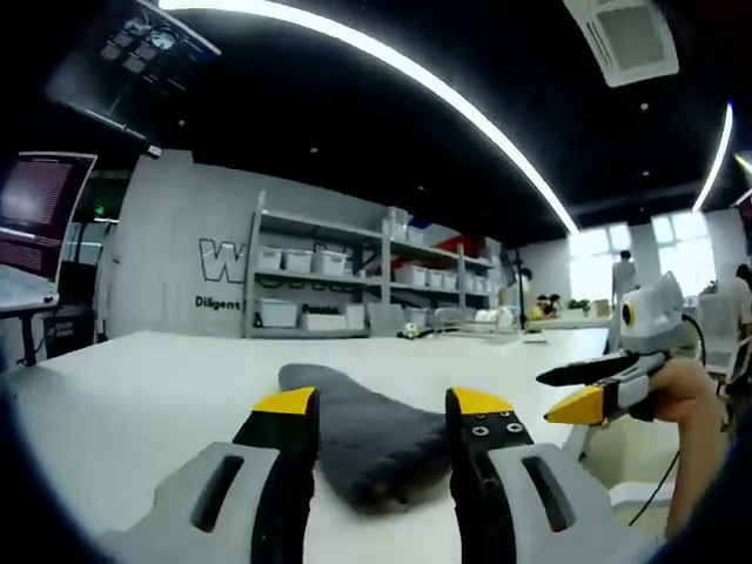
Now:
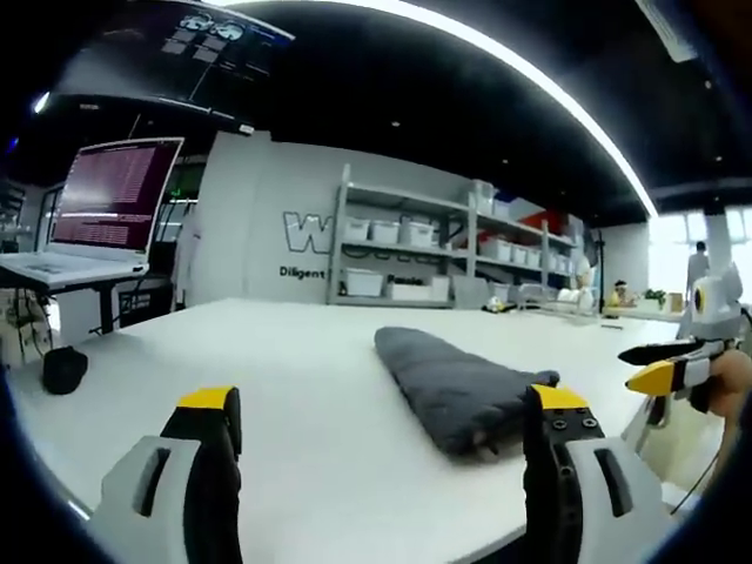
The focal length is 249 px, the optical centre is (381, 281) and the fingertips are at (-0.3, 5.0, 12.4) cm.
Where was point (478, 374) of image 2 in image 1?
[377, 417]
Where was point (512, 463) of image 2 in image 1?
[427, 507]
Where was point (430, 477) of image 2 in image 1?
[335, 530]
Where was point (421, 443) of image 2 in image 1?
[323, 495]
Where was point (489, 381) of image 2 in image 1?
[389, 425]
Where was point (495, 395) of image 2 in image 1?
[393, 444]
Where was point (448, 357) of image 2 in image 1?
[348, 398]
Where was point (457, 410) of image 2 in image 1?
[354, 461]
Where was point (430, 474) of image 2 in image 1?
[335, 526]
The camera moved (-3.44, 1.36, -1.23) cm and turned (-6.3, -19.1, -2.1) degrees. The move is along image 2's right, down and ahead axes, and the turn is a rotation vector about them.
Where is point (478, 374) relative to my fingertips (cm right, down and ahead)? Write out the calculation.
In image 1: (377, 417)
Lens distortion: too large to triangulate
Depth ~ 23.2 cm
Right of the camera ~ 10.1 cm
Down from the camera ~ 9.6 cm
Offset = (right, down, depth) - fingertips = (10.1, 9.6, 23.2) - (-0.3, 5.0, 12.4) = (10.4, 4.6, 10.8) cm
Between the fingers? no
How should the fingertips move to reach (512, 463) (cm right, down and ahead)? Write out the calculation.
In image 1: (427, 507)
Lens distortion: too large to triangulate
Depth ~ 13.7 cm
Right of the camera ~ 10.5 cm
Down from the camera ~ 14.5 cm
Offset = (right, down, depth) - fingertips = (10.5, 14.5, 13.7) - (-0.3, 5.0, 12.4) = (10.8, 9.5, 1.3) cm
Between the fingers? no
